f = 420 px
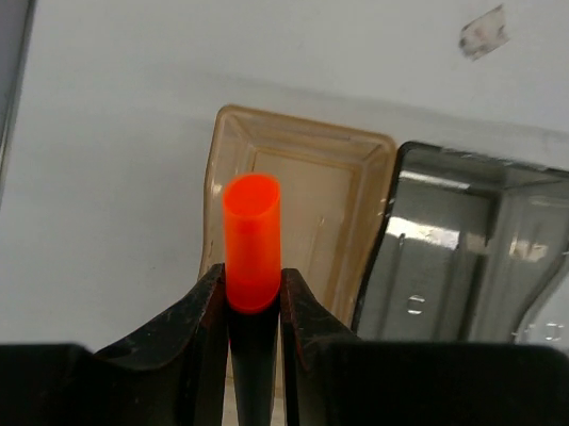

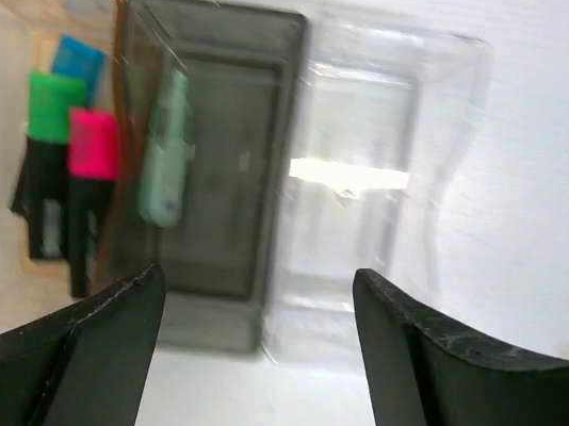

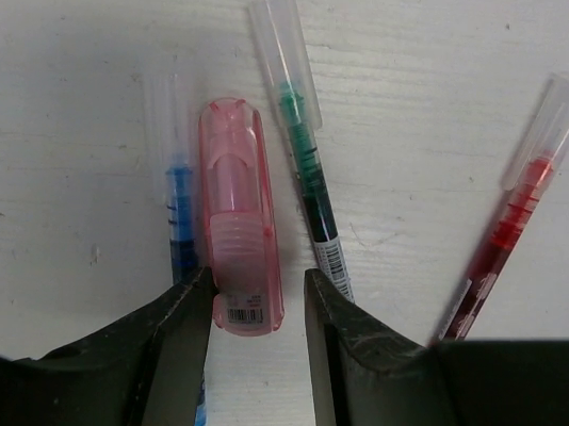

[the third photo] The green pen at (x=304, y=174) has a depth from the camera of 148 mm.
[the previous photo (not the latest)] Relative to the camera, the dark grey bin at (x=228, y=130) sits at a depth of 249 mm.
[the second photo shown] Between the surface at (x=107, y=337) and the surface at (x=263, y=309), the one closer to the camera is the surface at (x=107, y=337).
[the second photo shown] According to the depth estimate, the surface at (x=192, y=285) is 258 mm from the camera.
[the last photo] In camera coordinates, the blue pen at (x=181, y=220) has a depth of 145 mm.
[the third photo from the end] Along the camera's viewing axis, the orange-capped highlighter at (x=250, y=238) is 105 mm out.
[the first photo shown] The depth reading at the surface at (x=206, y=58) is 255 mm.
